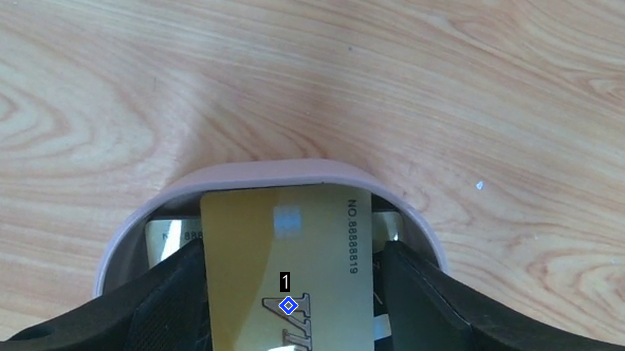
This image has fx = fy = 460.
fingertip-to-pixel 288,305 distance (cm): 1.8
